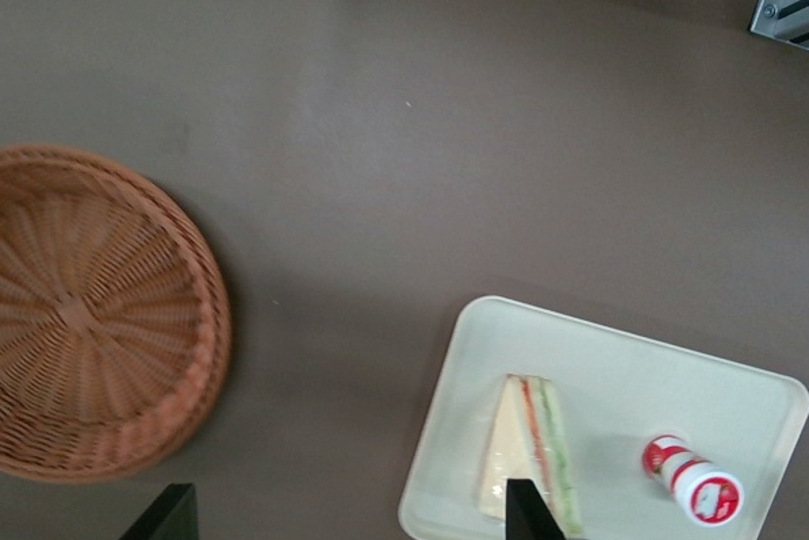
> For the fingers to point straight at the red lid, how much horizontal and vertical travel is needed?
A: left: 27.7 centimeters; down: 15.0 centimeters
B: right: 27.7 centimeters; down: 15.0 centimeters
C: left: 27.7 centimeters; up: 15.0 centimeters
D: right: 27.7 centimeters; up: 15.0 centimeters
B: right: 27.7 centimeters; down: 15.0 centimeters
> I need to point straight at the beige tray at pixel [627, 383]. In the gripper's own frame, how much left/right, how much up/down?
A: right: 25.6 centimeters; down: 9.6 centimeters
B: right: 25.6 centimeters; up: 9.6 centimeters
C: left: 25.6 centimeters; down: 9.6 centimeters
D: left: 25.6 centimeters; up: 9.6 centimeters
A: right: 25.6 centimeters; down: 9.6 centimeters
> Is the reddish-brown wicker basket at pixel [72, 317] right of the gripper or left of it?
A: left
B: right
A: left
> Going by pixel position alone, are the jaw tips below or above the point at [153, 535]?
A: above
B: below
A: above
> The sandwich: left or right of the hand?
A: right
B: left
A: right
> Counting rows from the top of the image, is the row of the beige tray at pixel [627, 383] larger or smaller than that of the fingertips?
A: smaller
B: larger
A: smaller
